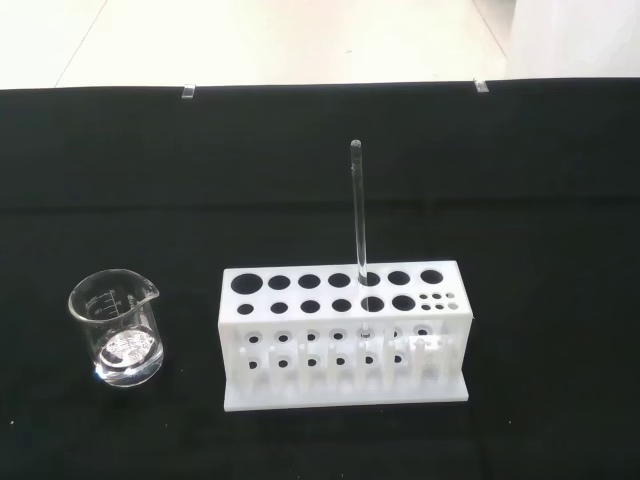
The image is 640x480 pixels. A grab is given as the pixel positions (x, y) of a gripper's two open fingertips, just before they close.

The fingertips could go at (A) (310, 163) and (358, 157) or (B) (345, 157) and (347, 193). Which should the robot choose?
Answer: B

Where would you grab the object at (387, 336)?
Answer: [[344, 164], [346, 185]]

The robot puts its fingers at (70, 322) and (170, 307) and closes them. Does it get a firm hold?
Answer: Yes

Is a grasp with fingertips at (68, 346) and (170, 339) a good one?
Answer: No

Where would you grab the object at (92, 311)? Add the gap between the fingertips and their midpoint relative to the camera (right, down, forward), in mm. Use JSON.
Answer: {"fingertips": [[69, 333], [167, 300]], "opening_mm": 90, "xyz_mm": [-190, 71, 576]}

